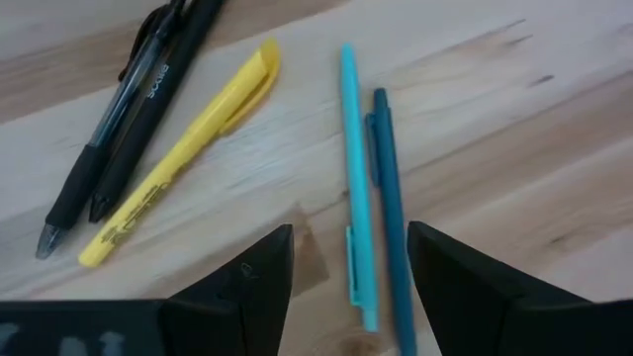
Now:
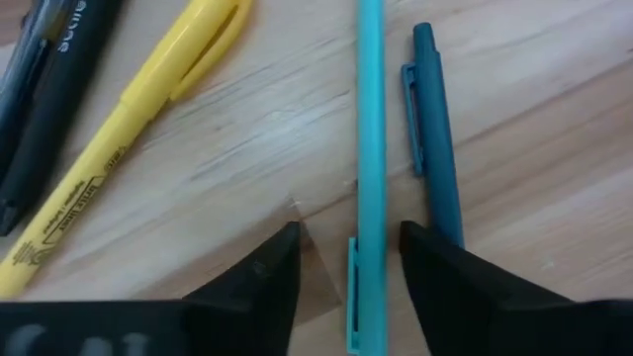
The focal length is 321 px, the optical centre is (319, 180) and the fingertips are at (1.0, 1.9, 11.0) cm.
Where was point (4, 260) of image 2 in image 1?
[94, 239]
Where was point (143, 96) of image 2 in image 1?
[204, 128]
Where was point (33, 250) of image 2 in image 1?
[116, 233]
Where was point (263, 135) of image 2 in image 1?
[280, 160]
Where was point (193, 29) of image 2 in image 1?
[239, 87]
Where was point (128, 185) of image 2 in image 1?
[184, 190]
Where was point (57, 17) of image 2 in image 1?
[146, 74]
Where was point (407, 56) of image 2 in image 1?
[370, 109]
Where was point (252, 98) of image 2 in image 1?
[274, 134]
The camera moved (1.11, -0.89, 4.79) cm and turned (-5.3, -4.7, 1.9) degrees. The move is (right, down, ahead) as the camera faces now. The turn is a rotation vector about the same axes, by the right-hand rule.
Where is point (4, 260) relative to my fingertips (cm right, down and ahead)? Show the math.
Match in image 1: (94, 239)
Lens distortion: small
With the camera's turn undone = (94, 239) rotated by (5.3, 4.7, -1.9) degrees = (135, 213)
Disparity in x = 135 - 4 = 131 px
Pixels from centre = 135 - 319 = -184 px
Depth = (focal length * move right - pixels from centre * move ahead) / disparity = (321 * 1.11 - (-184) * 4.79) / 131 = (356.31 - (-881.36)) / 131 = 1237.67 / 131 = 9.4 cm
Right of the camera = (x - centre x) * depth / focal length = (4 - 319) * 9.4 / 321 = -9.2 cm
Down from the camera = (y - centre y) * depth / focal length = (260 - 180) * 9.4 / 321 = 2.3 cm
Offset = (right, down, depth) - fingertips = (-9.2, 2.3, 9.4) - (1.0, 1.9, 11.0) = (-10.2, 0.4, -1.6) cm
Is that point where the fingertips would close? no
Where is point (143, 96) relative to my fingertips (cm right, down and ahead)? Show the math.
Match in image 1: (204, 128)
Lens distortion: small
With the camera's turn undone = (204, 128) rotated by (5.3, 4.7, -1.9) degrees = (229, 102)
Disparity in x = 229 - 143 = 86 px
Pixels from centre = 229 - 319 = -90 px
Depth = (focal length * move right - pixels from centre * move ahead) / disparity = (321 * 1.11 - (-90) * 4.79) / 86 = (356.31 - (-431.1)) / 86 = 787.41 / 86 = 9.2 cm
Right of the camera = (x - centre x) * depth / focal length = (143 - 319) * 9.2 / 321 = -5.0 cm
Down from the camera = (y - centre y) * depth / focal length = (96 - 180) * 9.2 / 321 = -2.4 cm
Offset = (right, down, depth) - fingertips = (-5.0, -2.4, 9.2) - (1.0, 1.9, 11.0) = (-6.0, -4.3, -1.8) cm
Is that point where the fingertips would close? no
